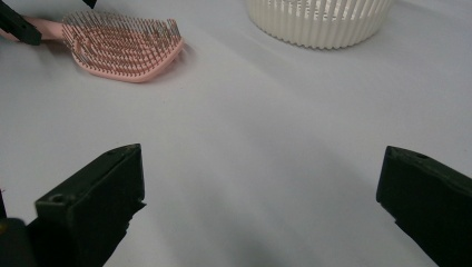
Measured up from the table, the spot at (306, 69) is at 0in.
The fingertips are 2in off the table.
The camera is 6in above the table.
